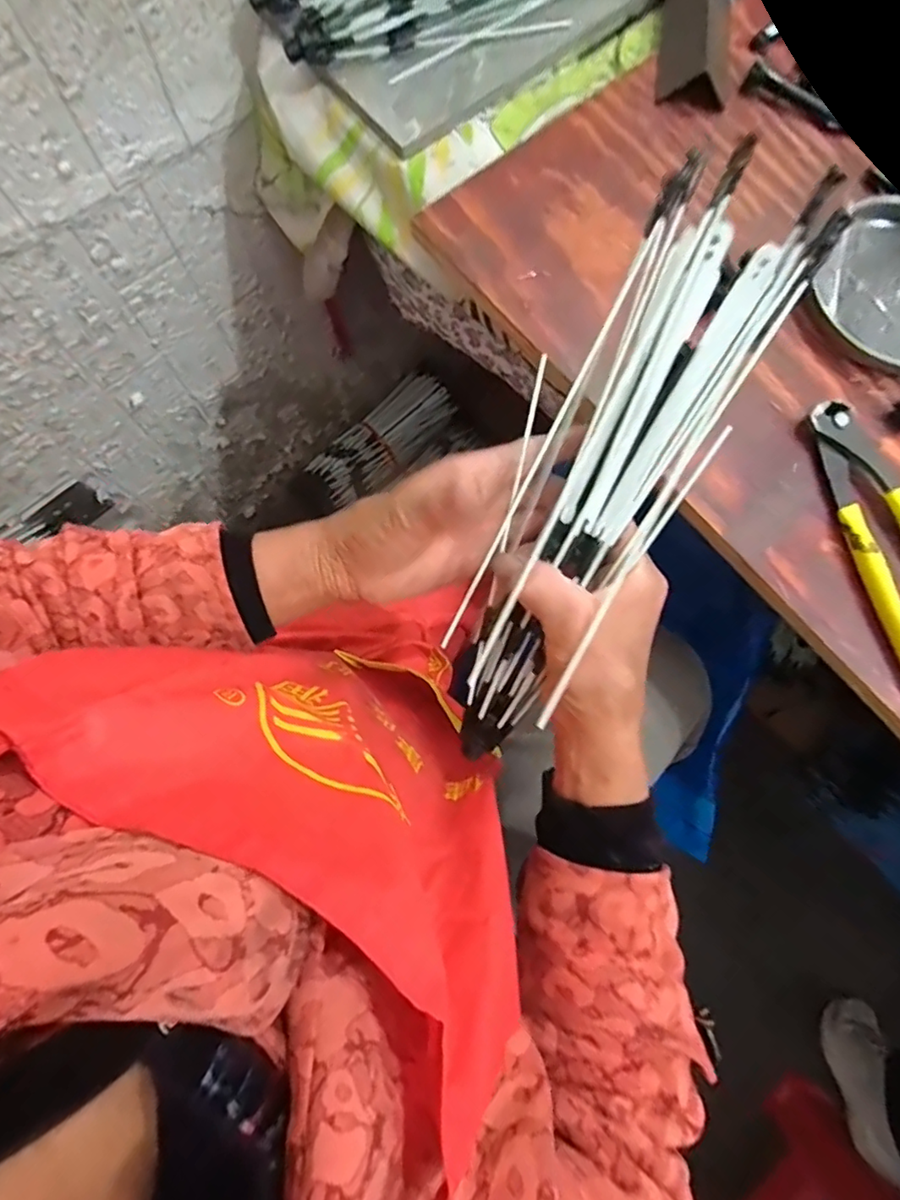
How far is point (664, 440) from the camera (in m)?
0.252
